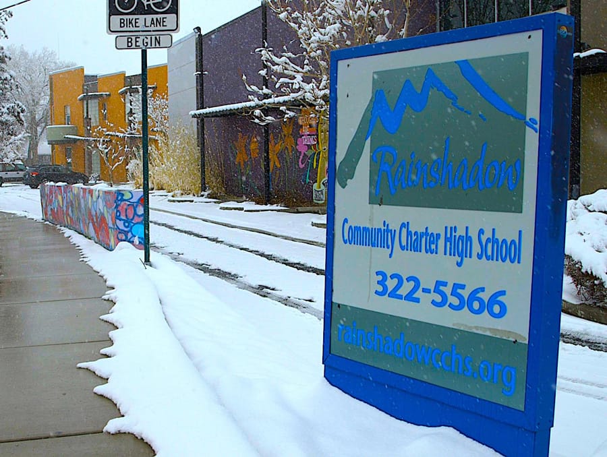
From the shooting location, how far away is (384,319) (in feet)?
11.7

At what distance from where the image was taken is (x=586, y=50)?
45.7ft

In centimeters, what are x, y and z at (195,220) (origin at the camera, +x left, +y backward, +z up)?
(291, -1853, 21)

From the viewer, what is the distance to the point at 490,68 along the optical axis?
309cm

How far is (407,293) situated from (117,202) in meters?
7.61

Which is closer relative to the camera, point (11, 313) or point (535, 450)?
point (535, 450)

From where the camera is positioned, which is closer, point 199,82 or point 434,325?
point 434,325

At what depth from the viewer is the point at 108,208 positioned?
10.7 metres

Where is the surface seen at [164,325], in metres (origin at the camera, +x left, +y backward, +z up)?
(1.09, -5.40, -0.76)

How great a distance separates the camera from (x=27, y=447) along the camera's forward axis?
3.46m

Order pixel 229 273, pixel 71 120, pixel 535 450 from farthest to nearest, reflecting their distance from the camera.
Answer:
pixel 71 120 → pixel 229 273 → pixel 535 450

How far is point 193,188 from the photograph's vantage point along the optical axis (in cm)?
2833

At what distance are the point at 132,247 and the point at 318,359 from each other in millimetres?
5535

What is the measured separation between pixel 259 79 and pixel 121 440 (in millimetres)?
21318

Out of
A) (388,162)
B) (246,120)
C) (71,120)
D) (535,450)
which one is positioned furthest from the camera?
(71,120)

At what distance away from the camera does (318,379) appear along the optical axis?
426cm

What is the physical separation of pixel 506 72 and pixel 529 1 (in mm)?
13494

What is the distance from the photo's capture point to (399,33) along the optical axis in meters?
16.2

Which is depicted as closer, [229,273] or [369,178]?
[369,178]

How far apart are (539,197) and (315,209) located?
56.1 feet

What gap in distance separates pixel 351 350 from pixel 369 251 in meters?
0.56

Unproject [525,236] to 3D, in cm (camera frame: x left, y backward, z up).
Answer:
(-95, -296, -4)

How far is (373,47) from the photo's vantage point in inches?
143
